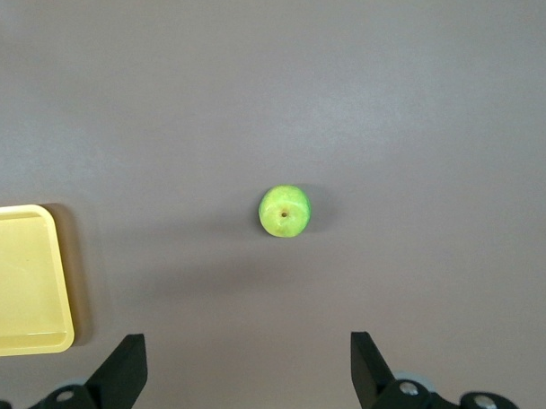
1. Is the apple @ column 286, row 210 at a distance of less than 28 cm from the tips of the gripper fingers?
no
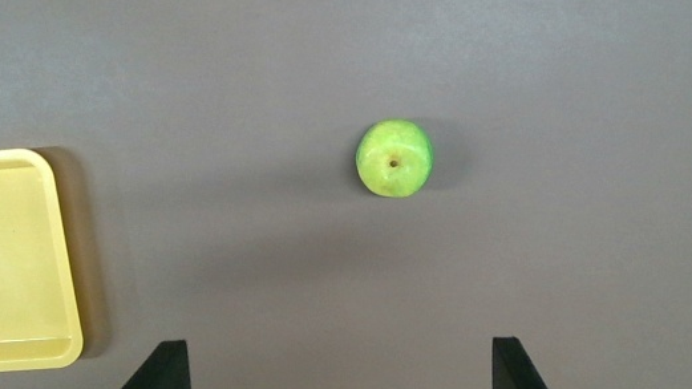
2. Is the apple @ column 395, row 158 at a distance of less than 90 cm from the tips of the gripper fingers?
yes
